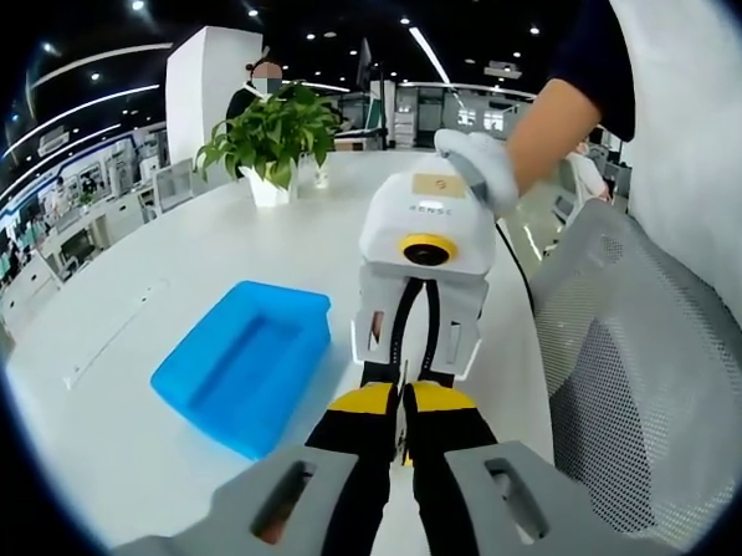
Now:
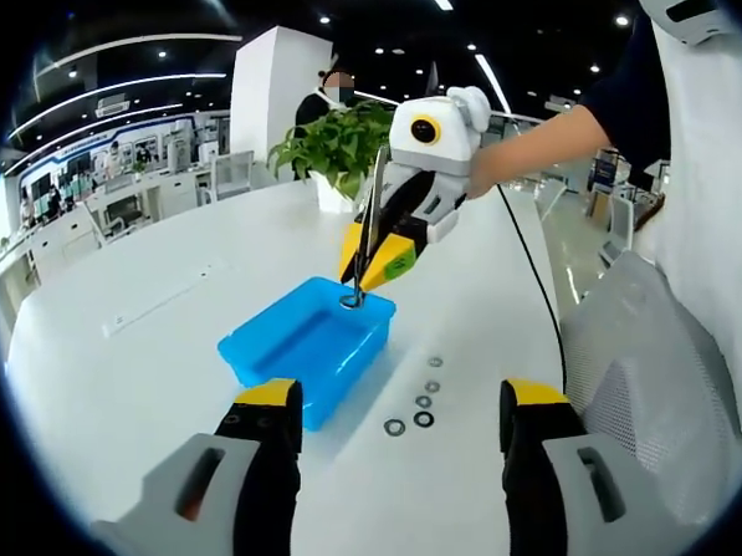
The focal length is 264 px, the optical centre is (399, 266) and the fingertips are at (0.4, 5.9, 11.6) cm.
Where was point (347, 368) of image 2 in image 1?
[291, 375]
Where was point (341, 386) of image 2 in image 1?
[289, 395]
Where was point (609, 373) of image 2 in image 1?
[592, 334]
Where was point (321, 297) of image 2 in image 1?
[253, 303]
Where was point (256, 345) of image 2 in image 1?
[192, 370]
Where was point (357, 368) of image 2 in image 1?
[303, 373]
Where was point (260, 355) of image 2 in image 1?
[199, 380]
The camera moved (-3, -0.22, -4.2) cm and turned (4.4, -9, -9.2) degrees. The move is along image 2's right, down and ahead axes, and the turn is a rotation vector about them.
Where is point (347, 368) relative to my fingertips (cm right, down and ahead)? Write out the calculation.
Same point in image 1: (291, 375)
Lens distortion: too large to triangulate
Estimated depth ≈ 22.1 cm
Right of the camera ≈ -4.7 cm
Down from the camera ≈ 9.2 cm
From the fingertips = (right, down, depth) − fingertips = (-4.7, 9.2, 22.1) − (0.4, 5.9, 11.6) = (-5.1, 3.3, 10.5) cm
Between the fingers? no
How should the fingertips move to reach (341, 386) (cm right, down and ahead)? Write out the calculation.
Same point in image 1: (289, 395)
Lens distortion: too large to triangulate
Estimated depth ≈ 21.9 cm
Right of the camera ≈ -5.3 cm
Down from the camera ≈ 10.9 cm
From the fingertips = (right, down, depth) − fingertips = (-5.3, 10.9, 21.9) − (0.4, 5.9, 11.6) = (-5.7, 5.0, 10.3) cm
Between the fingers? no
